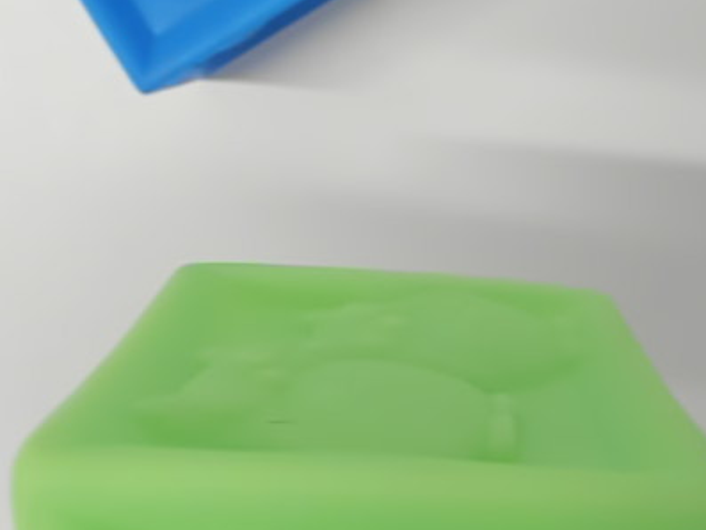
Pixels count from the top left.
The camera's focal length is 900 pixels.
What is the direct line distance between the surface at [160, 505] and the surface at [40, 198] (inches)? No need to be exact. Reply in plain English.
Around 7 inches, point to point.
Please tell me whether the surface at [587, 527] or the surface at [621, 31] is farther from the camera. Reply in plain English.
I think the surface at [621, 31].
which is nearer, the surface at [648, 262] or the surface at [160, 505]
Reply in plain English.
The surface at [160, 505] is nearer the lens.
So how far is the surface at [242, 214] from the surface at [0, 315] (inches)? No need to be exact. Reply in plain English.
Close to 3 inches.
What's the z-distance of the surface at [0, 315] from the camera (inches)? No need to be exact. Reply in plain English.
Roughly 10 inches.
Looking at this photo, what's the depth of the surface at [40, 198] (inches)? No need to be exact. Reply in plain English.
Somewhere near 10 inches.
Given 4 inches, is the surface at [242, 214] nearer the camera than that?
No
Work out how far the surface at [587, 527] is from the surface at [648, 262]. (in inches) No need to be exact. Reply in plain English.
approx 7 inches
